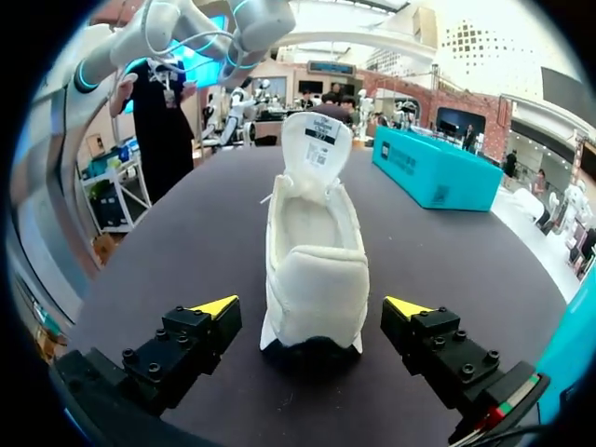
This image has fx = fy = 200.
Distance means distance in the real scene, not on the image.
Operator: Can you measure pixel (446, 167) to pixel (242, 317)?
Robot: 45.3 cm
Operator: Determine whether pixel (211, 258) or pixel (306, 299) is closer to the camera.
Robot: pixel (306, 299)
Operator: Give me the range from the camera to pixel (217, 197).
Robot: 39.5 cm
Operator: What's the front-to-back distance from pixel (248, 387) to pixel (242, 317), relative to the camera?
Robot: 6.1 cm
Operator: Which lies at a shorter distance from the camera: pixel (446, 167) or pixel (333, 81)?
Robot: pixel (446, 167)
